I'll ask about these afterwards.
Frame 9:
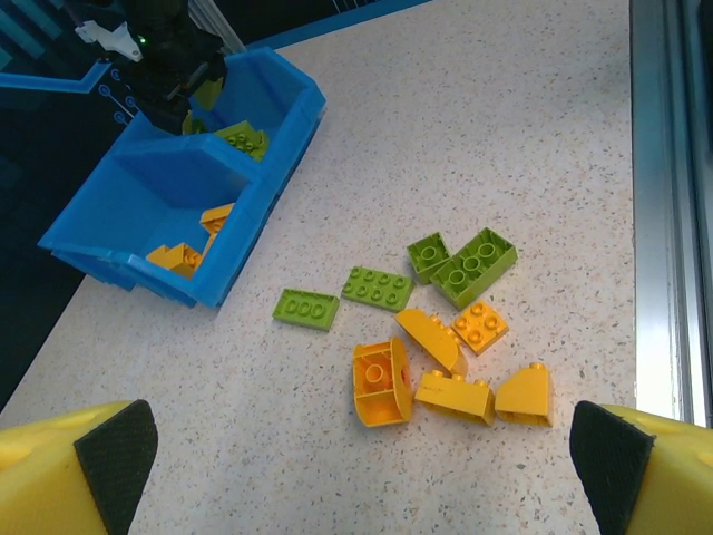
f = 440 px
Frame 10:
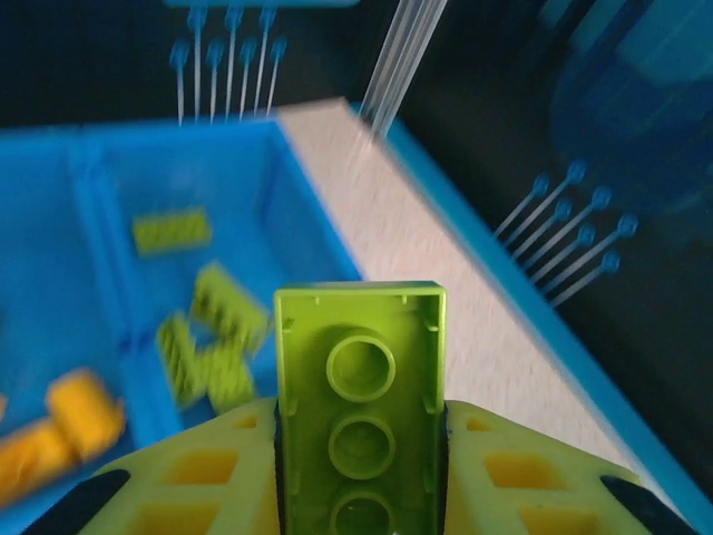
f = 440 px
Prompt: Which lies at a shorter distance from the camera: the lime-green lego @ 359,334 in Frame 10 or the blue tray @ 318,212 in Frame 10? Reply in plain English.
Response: Looks like the lime-green lego.

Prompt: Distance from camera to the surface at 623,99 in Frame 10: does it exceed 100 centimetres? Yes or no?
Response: No

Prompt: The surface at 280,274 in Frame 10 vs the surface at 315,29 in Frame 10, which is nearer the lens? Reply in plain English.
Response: The surface at 280,274 in Frame 10 is closest.

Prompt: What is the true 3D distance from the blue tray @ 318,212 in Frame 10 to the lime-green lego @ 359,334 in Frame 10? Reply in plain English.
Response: Just about 26.6 centimetres.

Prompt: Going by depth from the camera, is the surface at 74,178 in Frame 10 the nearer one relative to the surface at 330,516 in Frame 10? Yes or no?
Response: No

